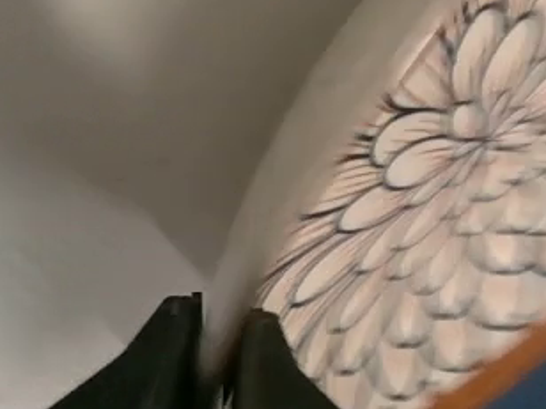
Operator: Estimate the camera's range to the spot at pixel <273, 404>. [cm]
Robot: Around 8.9 cm.
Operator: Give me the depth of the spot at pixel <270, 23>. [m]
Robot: It's roughly 0.143 m from the lens.
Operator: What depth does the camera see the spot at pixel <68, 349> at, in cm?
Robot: Close to 16.3 cm.
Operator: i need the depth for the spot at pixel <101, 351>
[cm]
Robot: I'd say 17.0 cm.
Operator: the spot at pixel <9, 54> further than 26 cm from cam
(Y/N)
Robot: N
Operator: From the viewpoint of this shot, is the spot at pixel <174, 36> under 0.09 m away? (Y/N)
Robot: N
